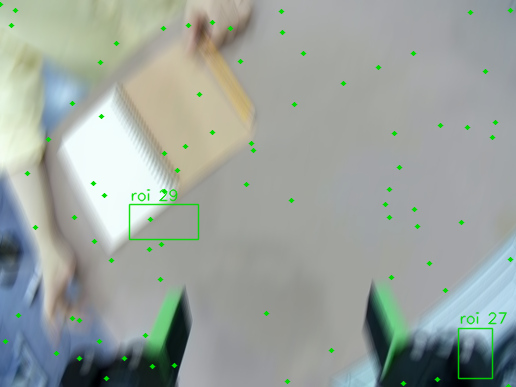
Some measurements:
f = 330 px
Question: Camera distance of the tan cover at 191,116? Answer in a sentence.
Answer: The camera sees the tan cover at 191,116 at a depth of 46.8 cm.

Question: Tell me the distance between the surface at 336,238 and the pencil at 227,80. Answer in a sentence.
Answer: The surface at 336,238 and the pencil at 227,80 are 26.6 cm apart.

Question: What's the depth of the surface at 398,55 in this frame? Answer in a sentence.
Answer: The camera depth at the surface at 398,55 is 42.5 cm.

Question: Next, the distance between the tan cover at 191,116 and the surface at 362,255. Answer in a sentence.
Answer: The direct distance between the tan cover at 191,116 and the surface at 362,255 works out to 30.7 cm.

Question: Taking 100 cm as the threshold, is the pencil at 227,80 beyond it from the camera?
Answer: No.

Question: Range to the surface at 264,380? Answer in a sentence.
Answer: Judging by eye, the surface at 264,380 is 42.7 cm from the camera.

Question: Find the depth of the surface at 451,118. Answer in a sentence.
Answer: Seen from the camera, the surface at 451,118 lies at a depth of 40.7 cm.

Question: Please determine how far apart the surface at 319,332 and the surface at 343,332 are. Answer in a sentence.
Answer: The surface at 343,332 lies at a distance from the surface at 319,332 of about 3.3 cm.

